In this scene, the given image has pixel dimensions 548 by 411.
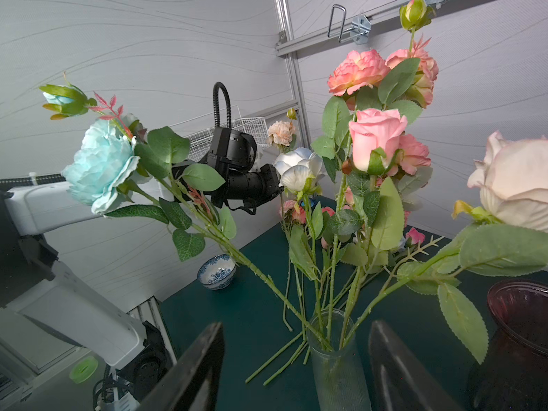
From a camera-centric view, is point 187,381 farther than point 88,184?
No

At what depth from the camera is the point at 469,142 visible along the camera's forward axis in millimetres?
553

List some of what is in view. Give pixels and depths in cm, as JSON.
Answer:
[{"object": "vase", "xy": [340, 365], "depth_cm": 30.6}]

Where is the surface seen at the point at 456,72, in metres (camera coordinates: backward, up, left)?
(-0.521, 0.294, -0.431)

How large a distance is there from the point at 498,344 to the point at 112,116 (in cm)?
51.7

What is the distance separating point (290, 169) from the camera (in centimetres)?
32.7

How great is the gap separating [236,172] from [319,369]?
0.327 meters

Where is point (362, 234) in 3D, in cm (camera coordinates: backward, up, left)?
(-25.6, -3.0, -10.0)

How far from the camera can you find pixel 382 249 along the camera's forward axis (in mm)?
230

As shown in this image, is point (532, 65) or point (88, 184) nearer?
point (88, 184)

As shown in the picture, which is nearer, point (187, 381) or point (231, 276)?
point (187, 381)

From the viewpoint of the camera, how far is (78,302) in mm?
380

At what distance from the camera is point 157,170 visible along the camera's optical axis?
0.213 m

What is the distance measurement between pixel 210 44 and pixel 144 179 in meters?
0.676

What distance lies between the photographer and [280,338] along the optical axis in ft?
1.818

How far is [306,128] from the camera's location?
1.014 meters

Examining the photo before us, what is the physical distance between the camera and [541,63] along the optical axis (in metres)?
0.405

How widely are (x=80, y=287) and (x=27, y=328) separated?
0.455 m
